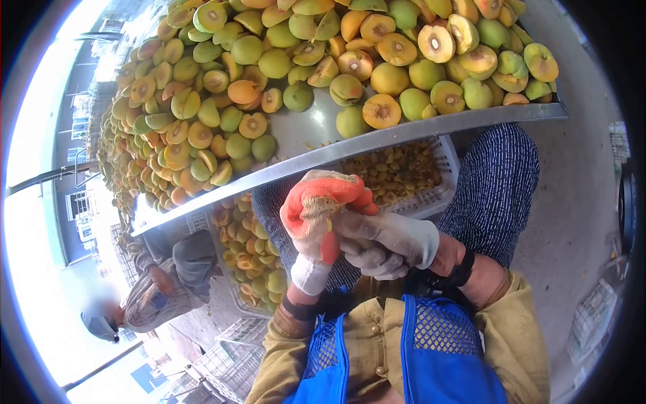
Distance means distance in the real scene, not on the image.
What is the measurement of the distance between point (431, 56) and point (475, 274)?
1.041ft

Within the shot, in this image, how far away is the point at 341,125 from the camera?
0.309 meters

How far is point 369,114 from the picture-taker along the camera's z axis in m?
0.285

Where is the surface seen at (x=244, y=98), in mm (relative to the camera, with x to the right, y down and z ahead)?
(-143, -207, 327)

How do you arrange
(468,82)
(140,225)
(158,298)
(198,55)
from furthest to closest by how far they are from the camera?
(140,225) → (158,298) → (198,55) → (468,82)

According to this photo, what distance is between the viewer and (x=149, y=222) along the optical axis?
28.13 inches

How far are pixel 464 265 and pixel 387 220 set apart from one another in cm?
13.6

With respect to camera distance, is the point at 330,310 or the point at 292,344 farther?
the point at 330,310

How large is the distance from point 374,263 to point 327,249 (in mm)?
59

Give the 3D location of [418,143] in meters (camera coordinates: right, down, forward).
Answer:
(0.308, -0.208, 0.580)

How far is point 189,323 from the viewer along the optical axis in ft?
5.404

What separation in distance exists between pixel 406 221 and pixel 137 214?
4.348 feet

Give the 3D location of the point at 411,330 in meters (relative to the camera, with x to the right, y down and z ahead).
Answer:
(0.091, 0.122, 0.167)

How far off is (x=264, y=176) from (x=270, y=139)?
3.26 inches

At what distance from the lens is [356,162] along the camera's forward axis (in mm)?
677

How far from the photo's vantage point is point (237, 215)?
688mm

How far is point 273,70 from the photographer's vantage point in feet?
0.972

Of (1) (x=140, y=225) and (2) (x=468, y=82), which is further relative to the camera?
(1) (x=140, y=225)

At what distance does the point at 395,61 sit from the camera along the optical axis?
0.768ft

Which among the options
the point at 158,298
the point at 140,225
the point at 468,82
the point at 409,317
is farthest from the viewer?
the point at 140,225

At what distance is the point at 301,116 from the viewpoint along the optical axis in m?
0.473

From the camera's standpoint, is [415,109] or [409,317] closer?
[409,317]

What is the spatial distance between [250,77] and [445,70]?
1.158ft
